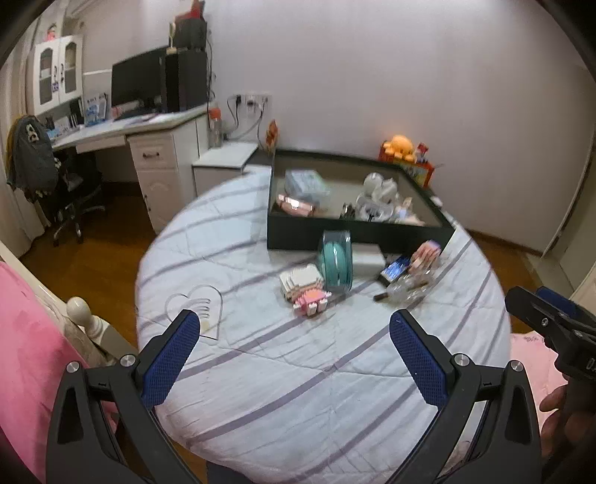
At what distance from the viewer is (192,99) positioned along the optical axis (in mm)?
1016

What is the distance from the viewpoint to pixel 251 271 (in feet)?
0.87

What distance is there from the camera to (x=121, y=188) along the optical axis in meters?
1.70

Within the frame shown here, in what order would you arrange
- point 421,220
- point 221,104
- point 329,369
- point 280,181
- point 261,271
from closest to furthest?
point 329,369 < point 261,271 < point 421,220 < point 280,181 < point 221,104

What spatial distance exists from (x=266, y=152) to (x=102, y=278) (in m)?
1.31

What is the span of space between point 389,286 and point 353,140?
1.34 metres

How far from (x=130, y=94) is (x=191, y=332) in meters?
1.76

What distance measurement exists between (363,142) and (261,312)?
56.31 inches

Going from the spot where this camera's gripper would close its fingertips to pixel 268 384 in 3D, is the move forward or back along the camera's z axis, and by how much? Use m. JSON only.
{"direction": "forward", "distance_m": 0.039}

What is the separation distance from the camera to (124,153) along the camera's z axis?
149.7 cm

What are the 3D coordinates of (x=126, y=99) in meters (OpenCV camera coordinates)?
(-1.153, -1.012, 1.030)

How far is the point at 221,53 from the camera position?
1.00 meters

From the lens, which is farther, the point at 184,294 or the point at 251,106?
the point at 251,106

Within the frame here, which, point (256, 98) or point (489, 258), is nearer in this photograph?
point (256, 98)

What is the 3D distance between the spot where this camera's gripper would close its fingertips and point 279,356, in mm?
90

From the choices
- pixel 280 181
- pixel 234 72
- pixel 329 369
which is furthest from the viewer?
pixel 234 72

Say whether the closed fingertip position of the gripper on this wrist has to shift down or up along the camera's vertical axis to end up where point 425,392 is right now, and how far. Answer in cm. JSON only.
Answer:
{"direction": "down", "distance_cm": 2.2}

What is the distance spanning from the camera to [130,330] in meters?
0.83

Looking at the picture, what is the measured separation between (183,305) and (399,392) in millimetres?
232

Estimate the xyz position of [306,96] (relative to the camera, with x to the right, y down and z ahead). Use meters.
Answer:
(0.084, -0.905, 1.187)

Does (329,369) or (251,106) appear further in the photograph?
(251,106)

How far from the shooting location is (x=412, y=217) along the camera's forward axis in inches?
12.47

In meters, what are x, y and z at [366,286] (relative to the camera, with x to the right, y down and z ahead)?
(0.089, 0.050, 0.264)

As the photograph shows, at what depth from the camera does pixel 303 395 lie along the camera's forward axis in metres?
0.17

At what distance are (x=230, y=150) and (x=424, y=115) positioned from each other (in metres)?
1.28

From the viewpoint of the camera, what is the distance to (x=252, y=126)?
4.375ft

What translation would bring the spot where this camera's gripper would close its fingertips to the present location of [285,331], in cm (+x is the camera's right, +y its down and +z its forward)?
(-0.7, 4.8, 8.1)
